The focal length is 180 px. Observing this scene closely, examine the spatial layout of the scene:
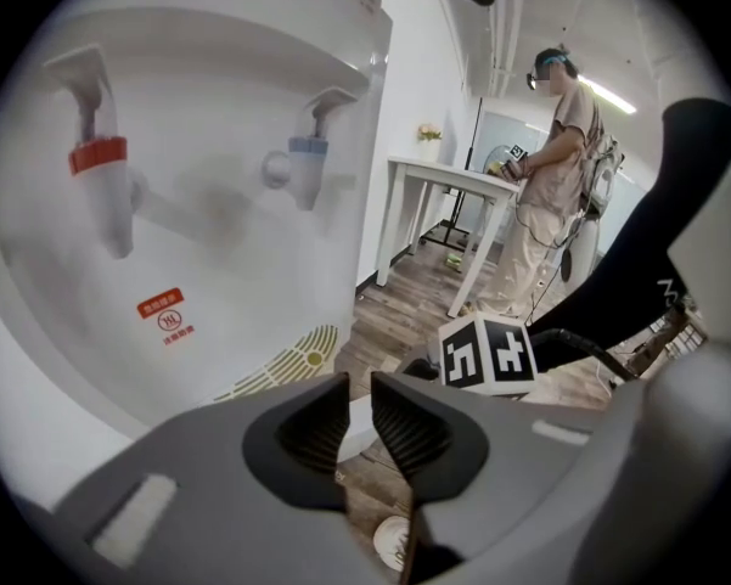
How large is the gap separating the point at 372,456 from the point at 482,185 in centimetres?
107.8

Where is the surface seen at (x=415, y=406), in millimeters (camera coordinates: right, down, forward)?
(22, 50, 71)

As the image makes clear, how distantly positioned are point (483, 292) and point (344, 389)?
3.635 ft

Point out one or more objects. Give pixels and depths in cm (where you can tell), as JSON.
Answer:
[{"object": "white table", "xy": [439, 176], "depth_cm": 72.3}, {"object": "white water dispenser", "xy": [213, 158]}, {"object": "red tap", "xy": [101, 176]}]

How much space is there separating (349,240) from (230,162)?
0.443ft

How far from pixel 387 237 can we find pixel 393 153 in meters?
0.45

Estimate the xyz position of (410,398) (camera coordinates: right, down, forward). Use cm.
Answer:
(2.0, 4.7, 7.5)

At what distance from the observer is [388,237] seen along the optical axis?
1.03 meters

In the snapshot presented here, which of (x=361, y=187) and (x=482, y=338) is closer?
(x=482, y=338)

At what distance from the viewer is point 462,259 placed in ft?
5.07

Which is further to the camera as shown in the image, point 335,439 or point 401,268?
point 401,268

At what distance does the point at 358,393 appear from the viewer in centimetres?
61.2

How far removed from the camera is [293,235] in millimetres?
162

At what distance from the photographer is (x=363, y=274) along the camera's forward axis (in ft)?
3.40

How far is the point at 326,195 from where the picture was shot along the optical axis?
15.7 centimetres

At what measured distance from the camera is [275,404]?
6.8 cm

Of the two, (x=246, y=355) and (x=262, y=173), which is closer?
(x=262, y=173)

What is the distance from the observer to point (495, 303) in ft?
2.96
